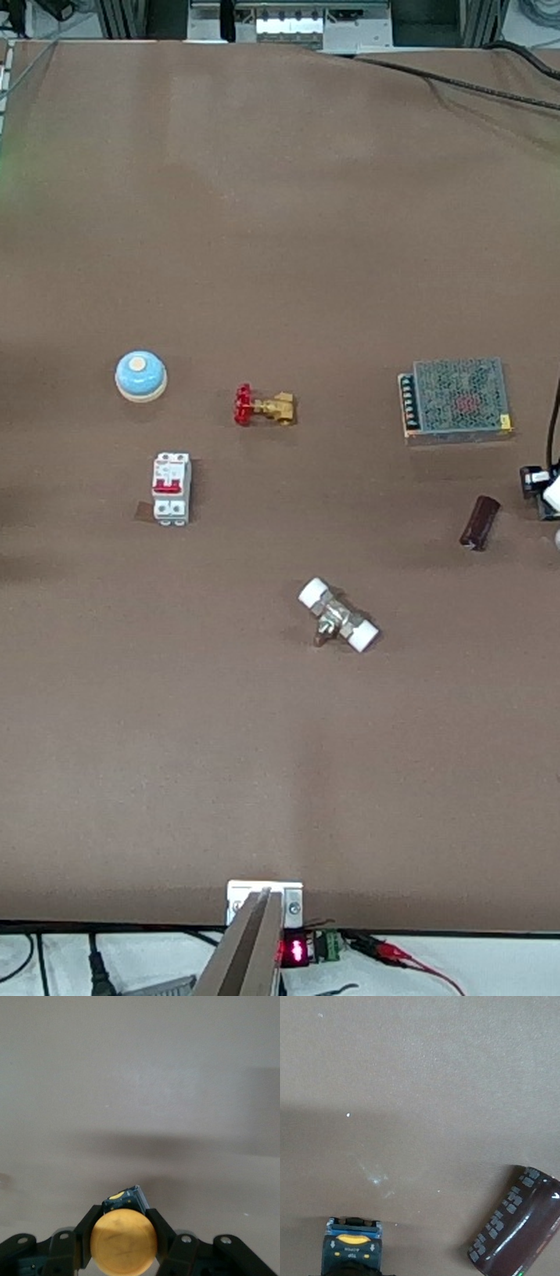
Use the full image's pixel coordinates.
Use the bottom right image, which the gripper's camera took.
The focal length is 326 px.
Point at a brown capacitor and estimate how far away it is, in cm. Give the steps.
Location: (522, 1226)
Edges: (484, 1275), (556, 1179)
Apparent size = sqrt((556 - 484)**2 + (1275 - 1179)**2) = 120 px
Physical size ~ 6.1 cm
Depth = focal length * physical size / apparent size = 326 * 6.1 / 120 = 16.6 cm
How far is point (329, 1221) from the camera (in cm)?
17.9
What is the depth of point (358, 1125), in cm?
17.4
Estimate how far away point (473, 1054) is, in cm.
16.6
